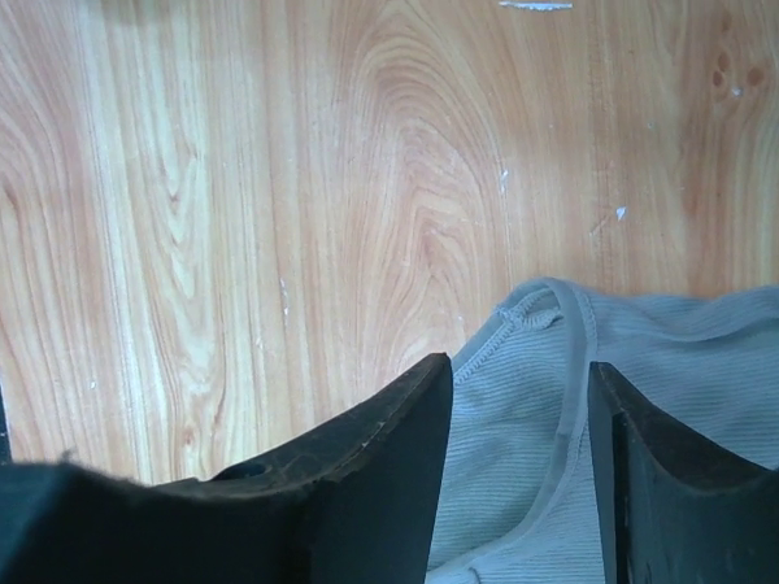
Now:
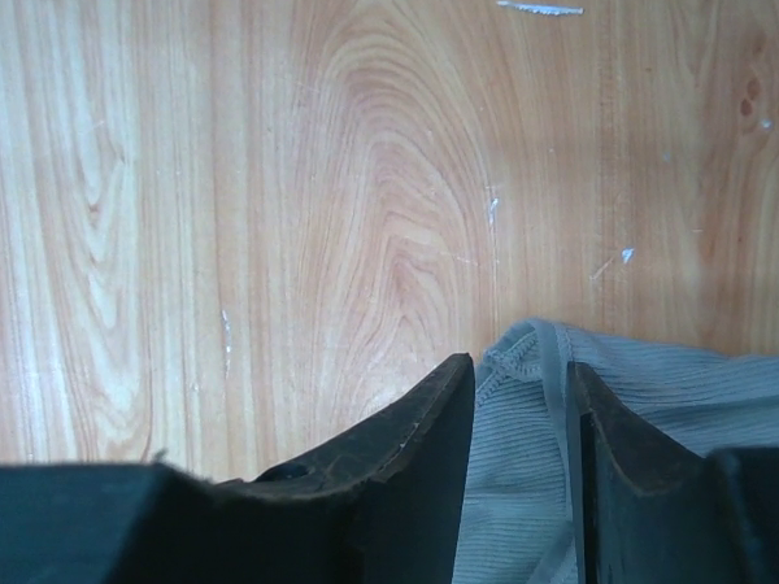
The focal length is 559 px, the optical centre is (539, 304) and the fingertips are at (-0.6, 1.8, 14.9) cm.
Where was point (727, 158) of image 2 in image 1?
[703, 124]
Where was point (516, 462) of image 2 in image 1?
[532, 395]
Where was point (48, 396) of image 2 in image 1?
[142, 358]
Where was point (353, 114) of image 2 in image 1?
[383, 106]
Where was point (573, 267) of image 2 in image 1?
[574, 226]
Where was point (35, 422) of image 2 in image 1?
[132, 380]
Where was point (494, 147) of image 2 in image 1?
[502, 126]
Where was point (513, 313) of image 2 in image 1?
[525, 268]
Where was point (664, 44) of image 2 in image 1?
[643, 29]
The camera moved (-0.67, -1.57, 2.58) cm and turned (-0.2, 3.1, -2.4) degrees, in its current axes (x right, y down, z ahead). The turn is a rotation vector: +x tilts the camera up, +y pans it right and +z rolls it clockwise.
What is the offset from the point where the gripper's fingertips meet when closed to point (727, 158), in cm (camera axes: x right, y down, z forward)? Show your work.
In image 1: (703, 124)
Lens distortion: small
Without the rotation = (703, 124) rotated by (0.2, -3.1, 2.4) degrees = (678, 131)
Parallax in x = 678 − 727 = -49 px
Pixels from centre = 678 − 539 = 139 px
Depth = (focal length × move right − pixels from centre × move ahead) / parallax = (559 × (-0.67) − 139 × 2.58) / (-49) = (-374.53 − 358.62) / (-49) = -733.15 / (-49) = 15.0 cm
Right of the camera = (x − centre x) × depth / focal length = (727 − 539) × 15.0 / 559 = 5.0 cm
Down from the camera = (y − centre y) × depth / focal length = (158 − 304) × 15.0 / 559 = -3.9 cm
From the fingertips = (right, down, depth) − fingertips = (5.0, -3.9, 15.0) − (-0.6, 1.8, 14.9) = (5.6, -5.7, 0.1) cm
If I closed now, would that point be between the fingertips? no
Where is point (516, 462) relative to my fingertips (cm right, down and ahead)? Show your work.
In image 1: (532, 395)
Lens distortion: small
Without the rotation = (532, 395) rotated by (0.2, -3.1, 2.4) degrees = (498, 392)
Parallax in y = 392 − 462 = -70 px
Pixels from centre = 392 − 304 = 88 px
Depth = (focal length × move down − pixels from centre × move ahead) / parallax = (559 × (-1.57) − 88 × 2.58) / (-70) = (-877.63 − 227.04) / (-70) = -1104.67 / (-70) = 15.8 cm
Right of the camera = (x − centre x) × depth / focal length = (516 − 539) × 15.8 / 559 = -0.7 cm
Down from the camera = (y − centre y) × depth / focal length = (462 − 304) × 15.8 / 559 = 4.5 cm
From the fingertips = (right, down, depth) − fingertips = (-0.7, 4.5, 15.8) − (-0.6, 1.8, 14.9) = (-0.1, 2.7, 0.9) cm
If I closed now, would that point be between the fingertips? no
